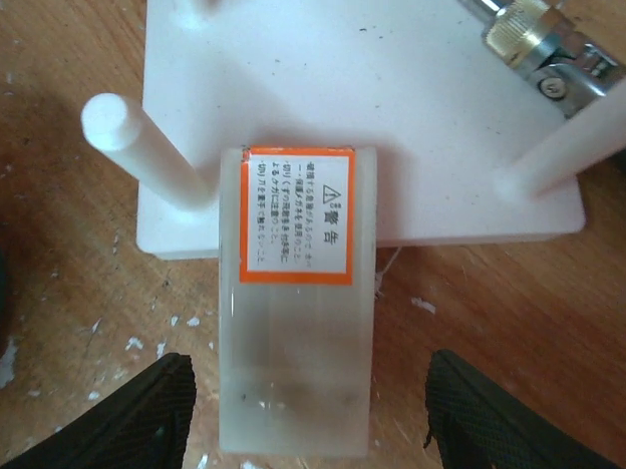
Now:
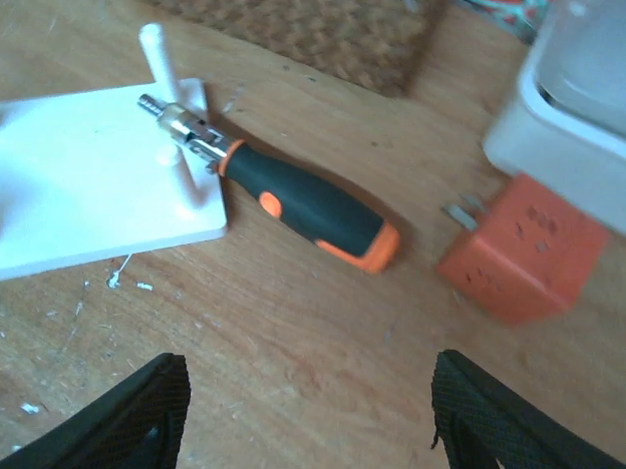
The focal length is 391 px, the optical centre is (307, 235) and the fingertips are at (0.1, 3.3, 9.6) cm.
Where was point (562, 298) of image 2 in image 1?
out of view
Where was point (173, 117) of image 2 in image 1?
[530, 18]
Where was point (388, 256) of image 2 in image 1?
out of view
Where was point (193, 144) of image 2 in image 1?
[547, 74]
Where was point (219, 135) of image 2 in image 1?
[606, 60]
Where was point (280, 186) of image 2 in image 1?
out of view
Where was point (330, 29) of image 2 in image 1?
out of view
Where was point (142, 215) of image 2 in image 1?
[442, 191]
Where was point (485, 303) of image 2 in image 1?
out of view
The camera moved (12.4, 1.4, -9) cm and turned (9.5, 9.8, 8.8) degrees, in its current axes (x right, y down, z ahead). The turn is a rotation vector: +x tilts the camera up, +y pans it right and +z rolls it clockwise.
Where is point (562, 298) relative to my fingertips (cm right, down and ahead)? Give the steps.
Match in image 1: out of view, so can't triangulate
Depth by eye ~ 19.6 cm
Right of the camera = (x - centre x) * depth / focal length = (562 - 307) * 19.6 / 391 = 12.8 cm
Down from the camera = (y - centre y) * depth / focal length = (298 - 235) * 19.6 / 391 = 3.2 cm
From the fingertips = (right, down, depth) - fingertips = (12.8, 3.2, 19.6) - (0.1, 3.3, 9.6) = (12.7, -0.1, 10.0) cm
Between the fingers? no
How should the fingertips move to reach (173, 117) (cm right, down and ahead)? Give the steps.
Match in image 1: (530, 18)
Lens distortion: small
Without the rotation = (530, 18) rotated by (-9.5, -9.8, -8.8) degrees = (411, 86)
Parallax in x = 411 - 173 = 238 px
Pixels from centre = 411 - 307 = 104 px
Depth = (focal length * move right - pixels from centre * move ahead) / parallax = (391 * 12.4 - 104 * (-9)) / 238 = (4848.4 - (-936)) / 238 = 5784.4 / 238 = 24.3 cm
Right of the camera = (x - centre x) * depth / focal length = (173 - 307) * 24.3 / 391 = -8.3 cm
Down from the camera = (y - centre y) * depth / focal length = (117 - 235) * 24.3 / 391 = -7.3 cm
From the fingertips = (right, down, depth) - fingertips = (-8.3, -7.3, 24.3) - (0.1, 3.3, 9.6) = (-8.4, -10.6, 14.7) cm
Between the fingers? no
